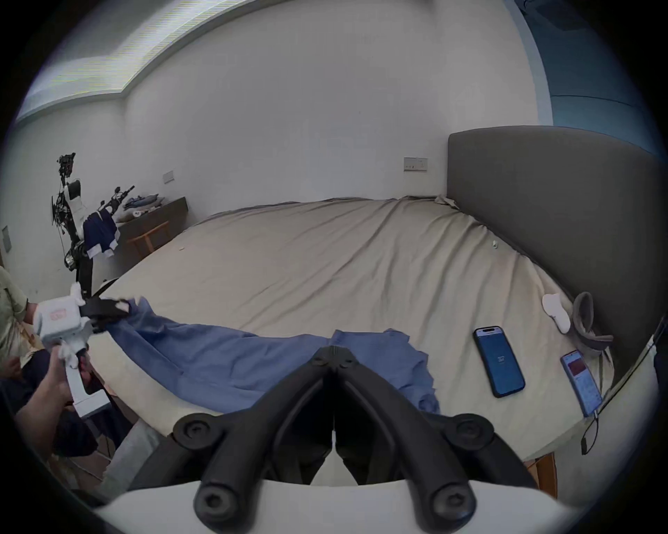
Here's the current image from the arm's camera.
Question: What depth would a depth sensor at the camera report for the point at (398, 222)?
(1) 147 cm
(2) 32 cm
(3) 54 cm
(4) 89 cm
Answer: 4

Question: ok so the point at (387, 100) and the point at (206, 207), which one is further away from the camera in this shot
(1) the point at (206, 207)
(2) the point at (387, 100)
Answer: 1

Question: Okay, the point at (274, 170) versus the point at (495, 266): which one's closer to the camera?
(1) the point at (274, 170)
(2) the point at (495, 266)
Answer: 2

Question: Estimate the camera's range to the point at (320, 374).
(1) 3 cm
(2) 5 cm
(3) 2 cm
(4) 8 cm
Answer: 4

Question: How far away from the viewer does the point at (264, 370) sit?
(1) 8 cm
(2) 13 cm
(3) 20 cm
(4) 30 cm
Answer: 4

Question: Compute the norm of the vector from the point at (398, 222) to the point at (495, 266).
(1) 49 cm
(2) 70 cm
Answer: 1

